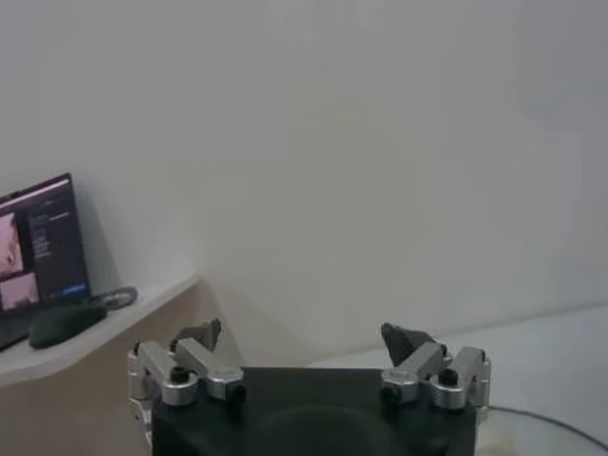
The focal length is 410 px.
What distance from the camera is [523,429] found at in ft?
1.371

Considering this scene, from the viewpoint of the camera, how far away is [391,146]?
642mm

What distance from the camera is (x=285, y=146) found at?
0.680 meters

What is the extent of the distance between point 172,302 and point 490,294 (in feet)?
1.869

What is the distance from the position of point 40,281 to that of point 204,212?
374 millimetres

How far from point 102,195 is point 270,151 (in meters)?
0.357

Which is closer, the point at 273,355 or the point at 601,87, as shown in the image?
the point at 601,87

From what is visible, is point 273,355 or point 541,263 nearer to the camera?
point 541,263

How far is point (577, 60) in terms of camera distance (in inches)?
22.43

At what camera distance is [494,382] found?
1.687 feet

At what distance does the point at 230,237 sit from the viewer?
2.405ft

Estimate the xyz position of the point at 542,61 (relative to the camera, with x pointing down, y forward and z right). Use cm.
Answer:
(-23.2, 57.9, 33.3)

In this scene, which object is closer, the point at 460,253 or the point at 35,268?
the point at 460,253

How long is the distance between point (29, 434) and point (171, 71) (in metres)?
0.918

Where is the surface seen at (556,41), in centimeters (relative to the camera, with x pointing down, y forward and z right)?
(-25.6, 57.1, 34.7)

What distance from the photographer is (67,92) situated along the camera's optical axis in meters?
0.757

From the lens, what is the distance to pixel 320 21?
632 millimetres
